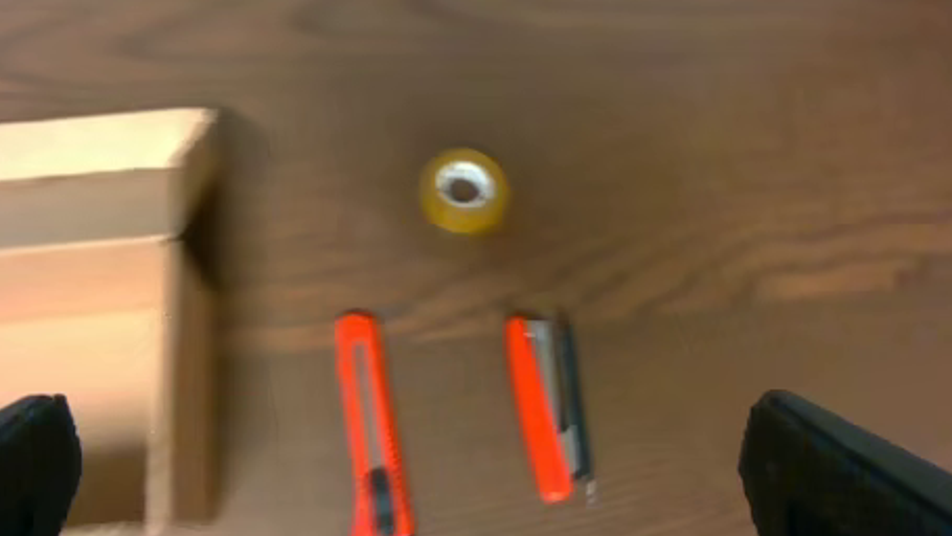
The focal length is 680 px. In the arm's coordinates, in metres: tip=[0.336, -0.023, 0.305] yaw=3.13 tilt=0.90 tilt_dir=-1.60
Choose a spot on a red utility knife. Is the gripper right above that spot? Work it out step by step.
Red utility knife: pixel (381, 530)
Where the gripper would land: (386, 515)
Error right in the picture: about -0.003 m
Error up in the picture: about -0.007 m
Picture right, in the arm's axes = (cos(yaw), sin(yaw)) = (cos(3.13), sin(3.13)) = (-1.000, 0.012)
Picture up, in the arm's axes = (-sin(yaw), cos(yaw)) = (-0.012, -1.000)
Move = error right * picture right + error up * picture up = -0.003 * (-1.000, 0.012) + (-0.007) * (-0.012, -1.000) = (0.003, 0.007) m
Goal = tip + move = (0.336, -0.023) + (0.003, 0.007) = (0.339, -0.016) m
Length of the move = sqrt(0.003^2 + 0.007^2) = 0.008 m
Lined up (within 0.02 m)? 0.008 < 0.02, so yes
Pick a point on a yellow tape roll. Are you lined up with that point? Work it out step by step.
Yellow tape roll: pixel (465, 185)
Where the gripper would land: (386, 515)
Error right in the picture: about 0.051 m
Error up in the picture: about 0.206 m
Picture right, in the arm's axes = (cos(yaw), sin(yaw)) = (cos(3.13), sin(3.13)) = (-1.000, 0.012)
Picture up, in the arm's axes = (-sin(yaw), cos(yaw)) = (-0.012, -1.000)
Move = error right * picture right + error up * picture up = 0.051 * (-1.000, 0.012) + 0.206 * (-0.012, -1.000) = (-0.053, -0.205) m
Goal = tip + move = (0.336, -0.023) + (-0.053, -0.205) = (0.283, -0.228) m
Length of the move = sqrt((-0.053)^2 + (-0.205)^2) = 0.212 m
Lined up (within 0.02 m)? 0.212 >= 0.02, so no
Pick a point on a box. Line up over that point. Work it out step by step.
Box: pixel (13, 289)
Where the gripper would land: (386, 515)
Error right in the picture: about -0.208 m
Error up in the picture: about 0.110 m
Picture right, in the arm's axes = (cos(yaw), sin(yaw)) = (cos(3.13), sin(3.13)) = (-1.000, 0.012)
Picture up, in the arm's axes = (-sin(yaw), cos(yaw)) = (-0.012, -1.000)
Move = error right * picture right + error up * picture up = -0.208 * (-1.000, 0.012) + 0.110 * (-0.012, -1.000) = (0.207, -0.112) m
Goal = tip + move = (0.336, -0.023) + (0.207, -0.112) = (0.543, -0.135) m
Length of the move = sqrt(0.207^2 + (-0.112)^2) = 0.235 m
Already lined up (within 0.02 m)? 0.235 >= 0.02, so no
